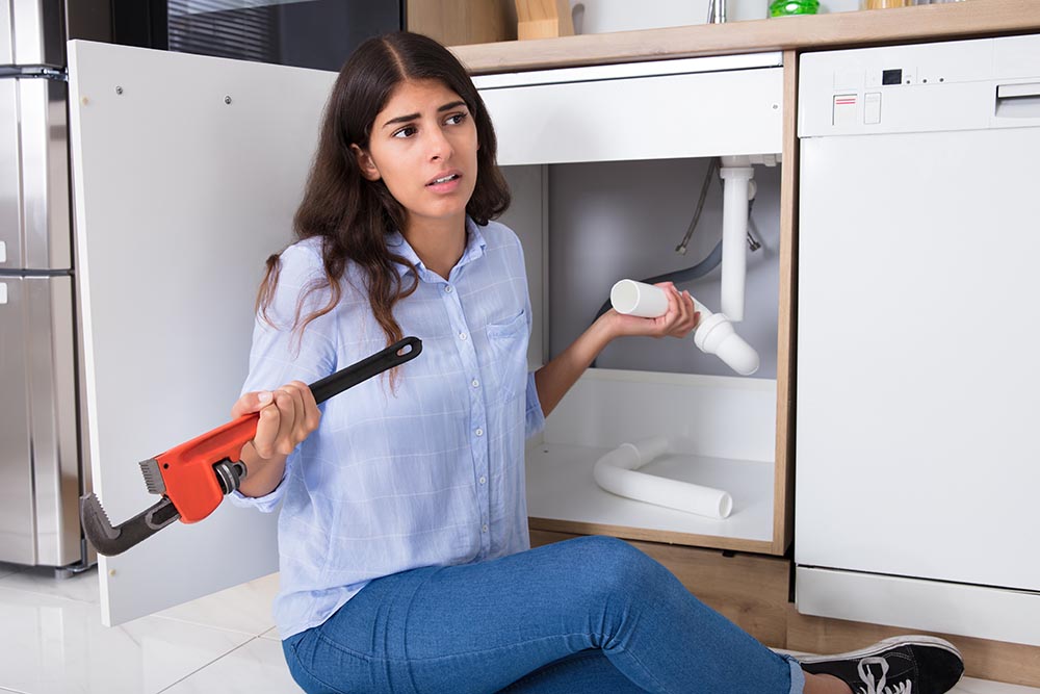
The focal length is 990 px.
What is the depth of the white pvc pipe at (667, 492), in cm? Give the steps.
Edges: (594, 465), (733, 500)
Actual span ≈ 22.8 cm
Span in pixels = √((733 − 594)² + (500 − 465)²) = 143 px
Depth = focal length × actual span / span in pixels = 990 × 22.8 / 143 = 157.8 cm
